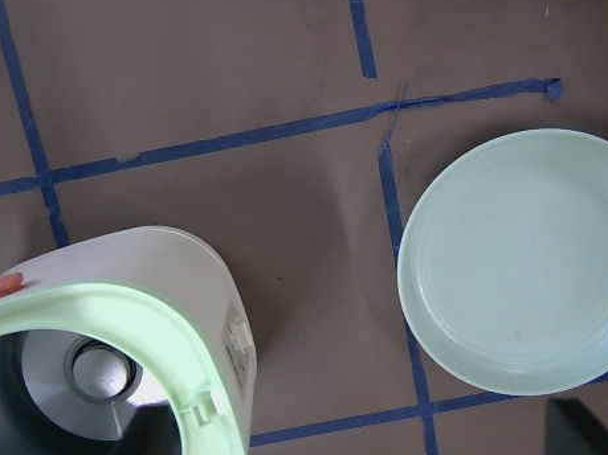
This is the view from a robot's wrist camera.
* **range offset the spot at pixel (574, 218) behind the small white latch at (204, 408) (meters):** 0.140
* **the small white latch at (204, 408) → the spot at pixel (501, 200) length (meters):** 0.257
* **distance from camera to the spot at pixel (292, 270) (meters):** 0.464
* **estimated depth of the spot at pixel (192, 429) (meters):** 0.296
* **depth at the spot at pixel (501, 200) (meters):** 0.440
